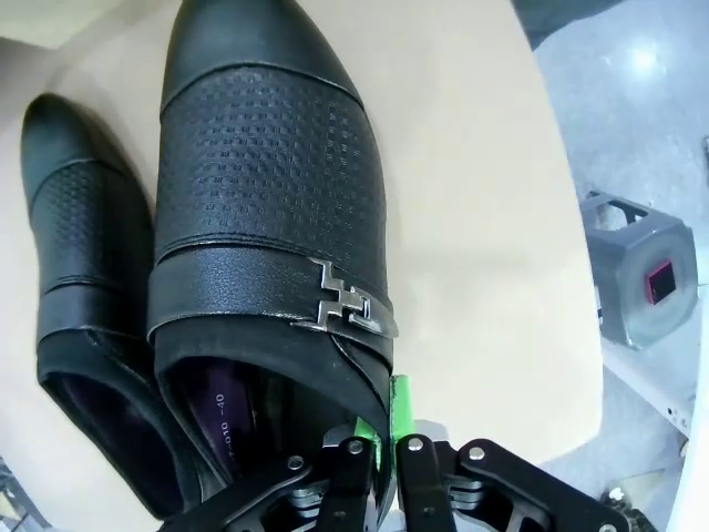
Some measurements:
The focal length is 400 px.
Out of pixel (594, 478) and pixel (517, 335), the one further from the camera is pixel (594, 478).
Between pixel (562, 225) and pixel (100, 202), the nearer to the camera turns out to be pixel (100, 202).
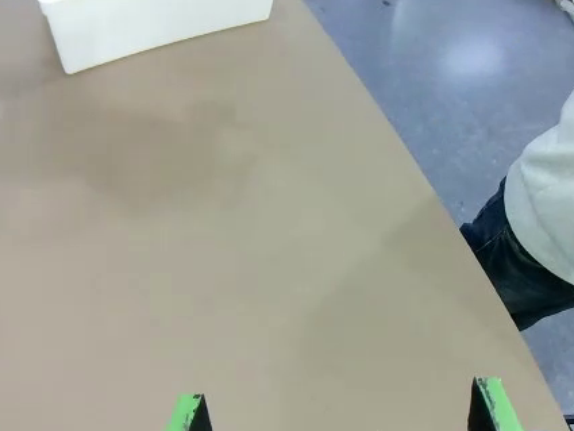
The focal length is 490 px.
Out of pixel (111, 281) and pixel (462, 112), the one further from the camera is pixel (462, 112).
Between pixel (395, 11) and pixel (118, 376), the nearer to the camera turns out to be pixel (118, 376).
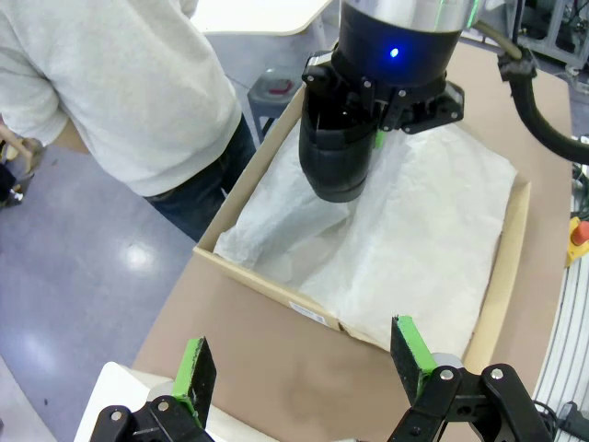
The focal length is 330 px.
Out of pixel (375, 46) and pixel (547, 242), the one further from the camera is pixel (547, 242).
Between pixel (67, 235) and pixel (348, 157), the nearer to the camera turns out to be pixel (348, 157).
